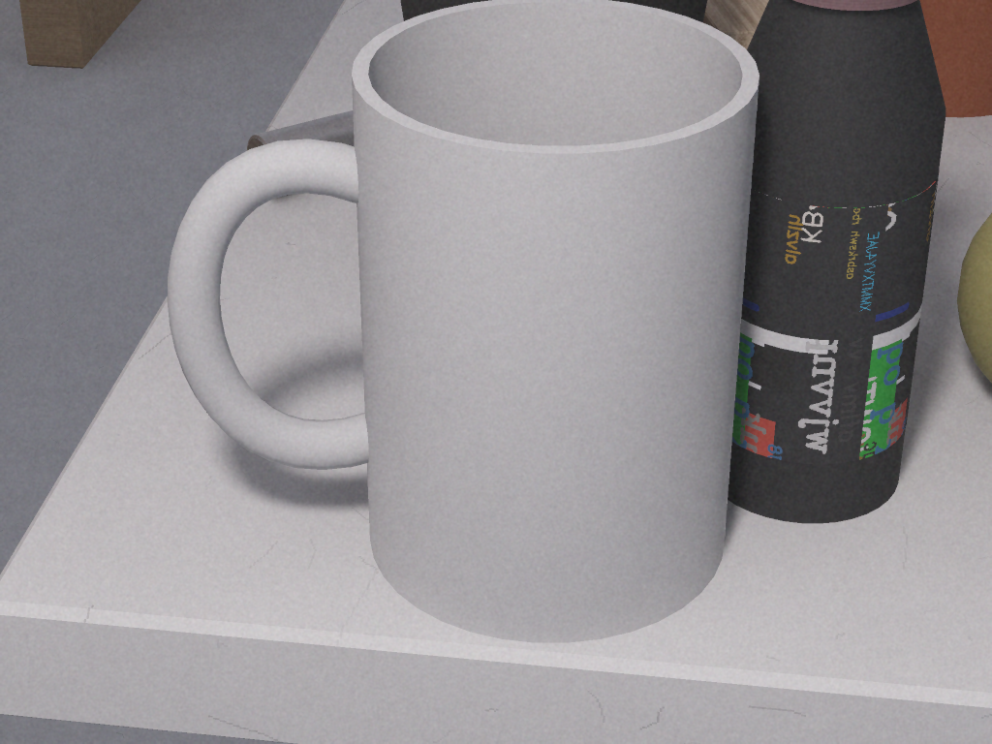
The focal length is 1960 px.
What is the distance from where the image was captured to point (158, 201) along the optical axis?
7.942 feet

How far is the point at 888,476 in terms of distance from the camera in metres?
0.414

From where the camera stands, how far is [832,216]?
37.4 cm

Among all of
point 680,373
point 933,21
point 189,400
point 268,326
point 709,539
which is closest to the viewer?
point 680,373

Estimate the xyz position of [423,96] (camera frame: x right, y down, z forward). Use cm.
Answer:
(-1.4, -5.4, 38.3)

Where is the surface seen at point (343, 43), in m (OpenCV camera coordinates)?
(-0.050, -0.108, 0.643)

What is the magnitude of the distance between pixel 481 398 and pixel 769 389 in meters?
0.074

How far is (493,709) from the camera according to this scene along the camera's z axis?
38.2 centimetres

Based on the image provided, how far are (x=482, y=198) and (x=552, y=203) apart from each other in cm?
1.2

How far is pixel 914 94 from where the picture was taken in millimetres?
368

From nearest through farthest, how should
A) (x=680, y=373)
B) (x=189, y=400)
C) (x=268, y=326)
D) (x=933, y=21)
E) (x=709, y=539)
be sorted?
1. (x=680, y=373)
2. (x=709, y=539)
3. (x=189, y=400)
4. (x=268, y=326)
5. (x=933, y=21)

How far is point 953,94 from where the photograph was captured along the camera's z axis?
58.6 centimetres

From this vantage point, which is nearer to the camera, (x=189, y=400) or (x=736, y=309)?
(x=736, y=309)

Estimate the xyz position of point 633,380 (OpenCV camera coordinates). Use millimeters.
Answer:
(24, 1, 350)

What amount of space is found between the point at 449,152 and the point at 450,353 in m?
0.039

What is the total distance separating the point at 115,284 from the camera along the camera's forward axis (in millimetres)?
2238

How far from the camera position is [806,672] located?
14.55 inches

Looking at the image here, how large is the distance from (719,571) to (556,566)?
45mm

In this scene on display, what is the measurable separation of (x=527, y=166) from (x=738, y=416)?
10.2 cm

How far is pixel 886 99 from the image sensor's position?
366 mm

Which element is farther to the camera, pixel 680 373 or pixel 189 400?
pixel 189 400

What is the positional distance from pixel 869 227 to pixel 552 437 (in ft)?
0.251
